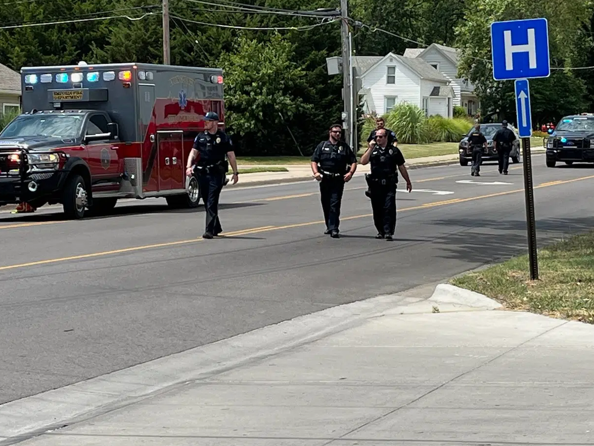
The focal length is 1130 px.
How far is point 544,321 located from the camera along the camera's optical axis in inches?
404

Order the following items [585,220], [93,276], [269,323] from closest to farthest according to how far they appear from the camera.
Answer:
1. [269,323]
2. [93,276]
3. [585,220]

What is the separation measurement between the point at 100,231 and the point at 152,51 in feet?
119

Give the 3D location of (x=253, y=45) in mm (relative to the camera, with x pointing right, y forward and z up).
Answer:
(-1987, 51434, 8061)

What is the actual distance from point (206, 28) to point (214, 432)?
4923 centimetres

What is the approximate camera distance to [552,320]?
10277 millimetres

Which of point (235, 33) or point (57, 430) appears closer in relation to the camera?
point (57, 430)

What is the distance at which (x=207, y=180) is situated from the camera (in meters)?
17.2

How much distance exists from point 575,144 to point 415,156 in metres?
10.6

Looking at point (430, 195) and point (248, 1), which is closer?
point (430, 195)

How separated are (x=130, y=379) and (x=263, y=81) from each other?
43.1 meters

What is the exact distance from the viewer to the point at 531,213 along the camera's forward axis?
12.2 m

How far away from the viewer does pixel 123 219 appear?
21.4m

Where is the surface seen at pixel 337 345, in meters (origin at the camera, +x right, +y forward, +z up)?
(0.34, 9.50, -1.03)

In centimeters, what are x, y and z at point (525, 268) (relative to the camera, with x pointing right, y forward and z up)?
(269, 1335, -54)

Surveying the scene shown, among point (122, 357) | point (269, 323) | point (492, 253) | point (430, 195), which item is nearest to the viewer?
point (122, 357)

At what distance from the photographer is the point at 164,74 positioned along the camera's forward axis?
2345 cm

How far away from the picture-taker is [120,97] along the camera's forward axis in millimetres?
22713

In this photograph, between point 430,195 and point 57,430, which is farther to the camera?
point 430,195

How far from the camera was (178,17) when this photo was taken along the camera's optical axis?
177ft

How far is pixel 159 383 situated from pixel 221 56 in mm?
45764

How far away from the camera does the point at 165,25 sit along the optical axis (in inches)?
1602

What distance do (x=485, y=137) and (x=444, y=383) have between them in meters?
38.5
